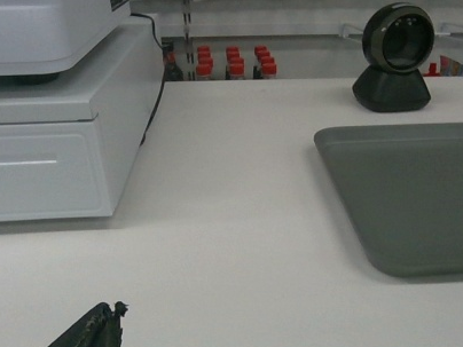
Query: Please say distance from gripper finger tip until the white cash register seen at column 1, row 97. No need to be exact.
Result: Close to 0.32 metres.
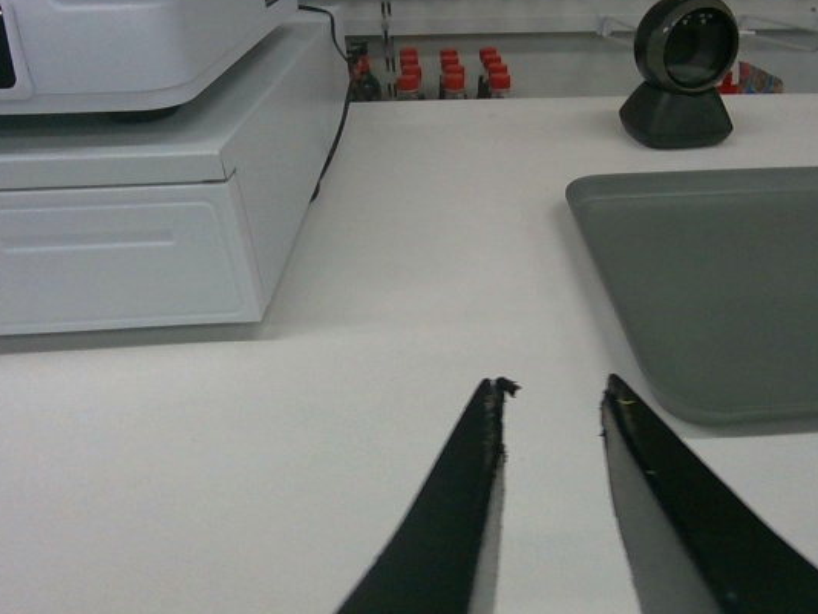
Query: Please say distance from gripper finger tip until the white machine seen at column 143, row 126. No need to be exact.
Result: Close to 0.29 metres.
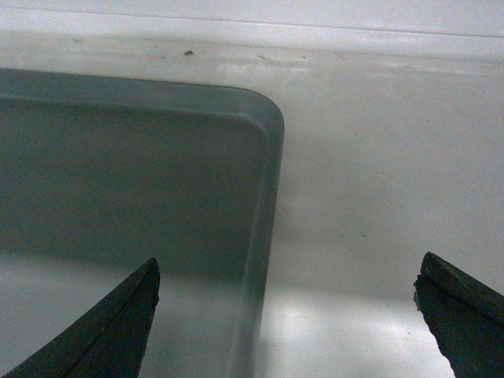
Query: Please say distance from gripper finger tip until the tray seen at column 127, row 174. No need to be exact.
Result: Close to 0.12 metres.
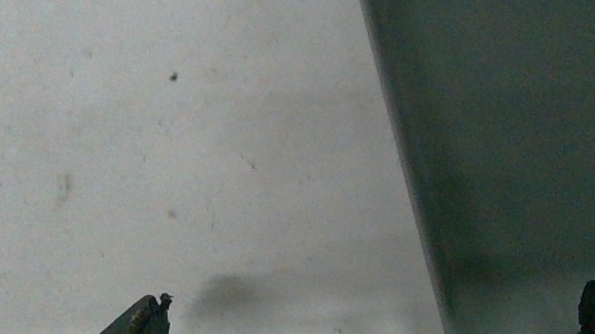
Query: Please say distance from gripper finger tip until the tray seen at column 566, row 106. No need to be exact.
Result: Close to 0.09 metres.
